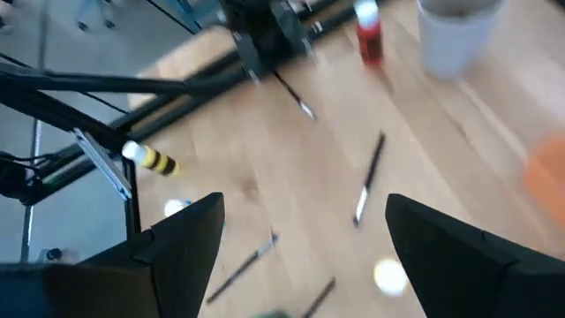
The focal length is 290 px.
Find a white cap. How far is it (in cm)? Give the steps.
Location: (369, 17)
Endpoints: (355, 14), (378, 12)
Size in pixels = √((378 − 355)² + (14 − 12)²) = 23 px
True size ≈ 2.9 cm
Depth = focal length × true size / size in pixels = 290 × 2.9 / 23 = 36.6 cm
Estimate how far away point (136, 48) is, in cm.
222.8
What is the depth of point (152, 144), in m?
0.571
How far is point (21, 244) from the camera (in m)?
1.881
